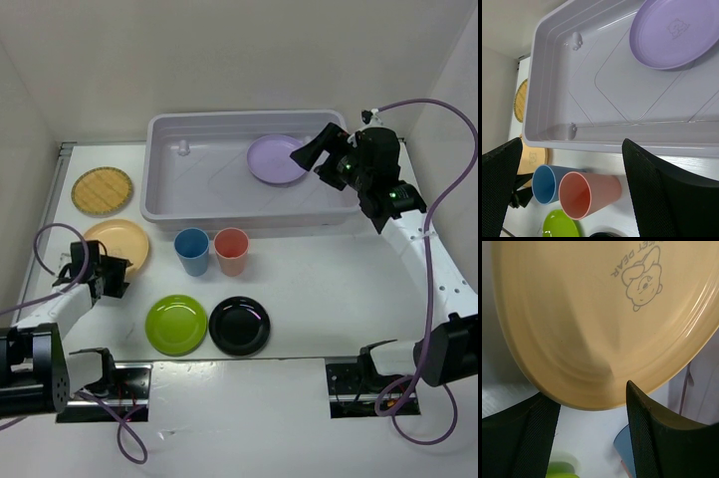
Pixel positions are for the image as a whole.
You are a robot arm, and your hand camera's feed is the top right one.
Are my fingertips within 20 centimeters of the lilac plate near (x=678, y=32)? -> nope
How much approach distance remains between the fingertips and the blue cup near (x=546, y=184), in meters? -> Roughly 0.099 meters.
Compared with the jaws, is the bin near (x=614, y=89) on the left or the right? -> The bin near (x=614, y=89)? right.
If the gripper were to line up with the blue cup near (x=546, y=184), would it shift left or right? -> Going by the photo, left.
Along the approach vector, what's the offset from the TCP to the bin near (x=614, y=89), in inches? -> Looks like 11.5 inches.
